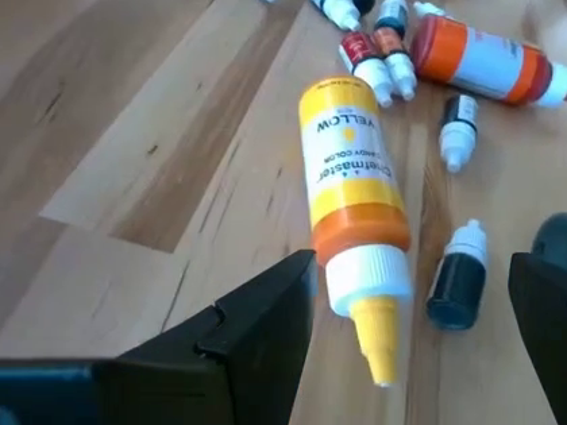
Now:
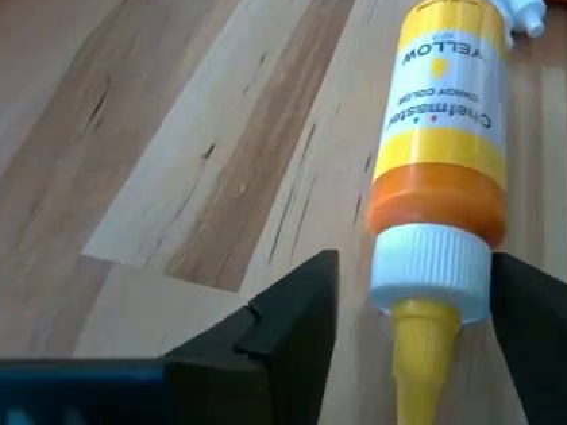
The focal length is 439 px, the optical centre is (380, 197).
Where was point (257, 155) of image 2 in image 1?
[192, 157]
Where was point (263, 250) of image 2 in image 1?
[195, 225]
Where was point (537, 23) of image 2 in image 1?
[410, 91]
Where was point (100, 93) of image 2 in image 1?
[55, 92]
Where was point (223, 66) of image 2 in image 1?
[166, 86]
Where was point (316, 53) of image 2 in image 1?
[244, 87]
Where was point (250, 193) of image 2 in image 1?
[186, 184]
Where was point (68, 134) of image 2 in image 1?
[24, 120]
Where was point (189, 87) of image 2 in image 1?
[136, 98]
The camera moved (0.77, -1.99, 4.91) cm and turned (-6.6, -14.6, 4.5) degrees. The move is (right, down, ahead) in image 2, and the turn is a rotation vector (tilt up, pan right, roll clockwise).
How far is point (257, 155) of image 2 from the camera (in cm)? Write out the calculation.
Match in image 1: (192, 157)
Lens distortion: small
Without the rotation = (192, 157) rotated by (6.6, 14.6, -4.5) degrees = (308, 120)
Disparity in x = 308 - 257 = 51 px
Pixels from centre = 308 - 380 = -72 px
Depth = (focal length · move right - pixels from centre · move ahead) / disparity = (439 · 0.77 - (-72) · 4.91) / 51 = (338.03 - (-353.52)) / 51 = 691.55 / 51 = 13.6 cm
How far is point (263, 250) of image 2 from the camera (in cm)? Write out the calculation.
Match in image 1: (195, 225)
Lens distortion: small
Without the rotation = (195, 225) rotated by (6.6, 14.6, -4.5) degrees = (317, 183)
Disparity in y = 183 - 250 = -67 px
Pixels from centre = 183 - 197 = -14 px
Depth = (focal length · move down - pixels from centre · move ahead) / disparity = (439 · (-1.99) - (-14) · 4.91) / (-67) = (-873.61 - (-68.74)) / (-67) = -804.87 / (-67) = 12.0 cm
